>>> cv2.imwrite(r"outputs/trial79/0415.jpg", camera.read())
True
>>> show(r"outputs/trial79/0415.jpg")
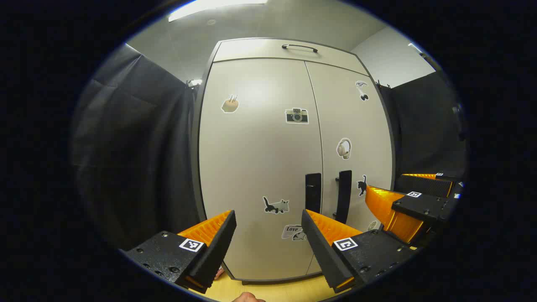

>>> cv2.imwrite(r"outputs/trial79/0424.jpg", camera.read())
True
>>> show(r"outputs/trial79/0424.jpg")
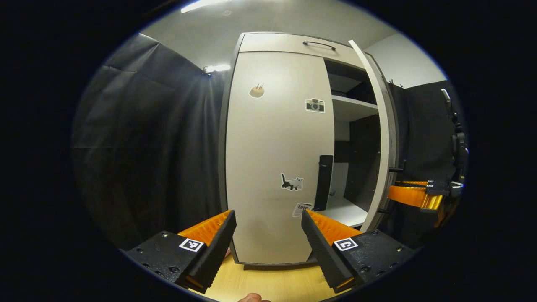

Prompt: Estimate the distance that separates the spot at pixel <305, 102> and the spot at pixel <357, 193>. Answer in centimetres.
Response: 50.0

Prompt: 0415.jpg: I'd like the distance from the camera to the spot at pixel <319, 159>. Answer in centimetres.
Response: 26.8

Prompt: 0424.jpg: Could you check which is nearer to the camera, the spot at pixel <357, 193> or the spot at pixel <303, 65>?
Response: spot at pixel <303, 65>

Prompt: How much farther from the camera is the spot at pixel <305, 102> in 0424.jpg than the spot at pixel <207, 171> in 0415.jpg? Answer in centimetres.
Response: 4.2

